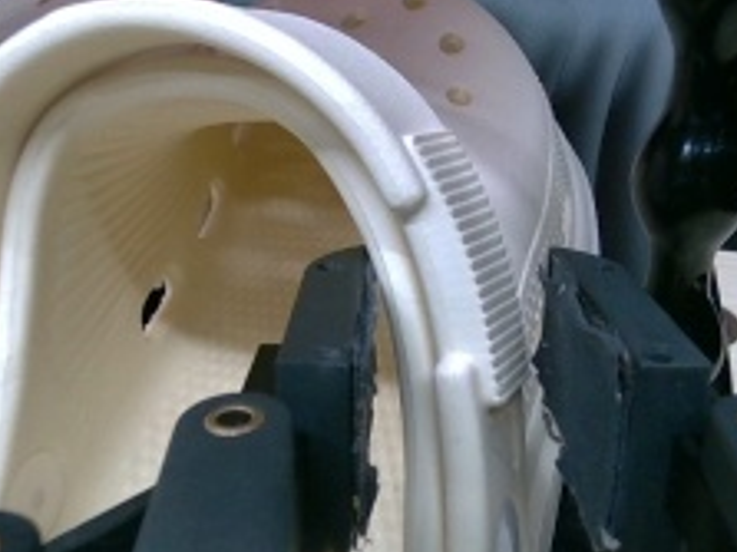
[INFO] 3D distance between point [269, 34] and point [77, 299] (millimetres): 96
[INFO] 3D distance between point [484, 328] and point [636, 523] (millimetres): 27
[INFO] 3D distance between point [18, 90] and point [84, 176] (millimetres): 39
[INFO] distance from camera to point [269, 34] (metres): 0.094
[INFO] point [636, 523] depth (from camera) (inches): 3.0
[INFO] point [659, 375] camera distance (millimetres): 72
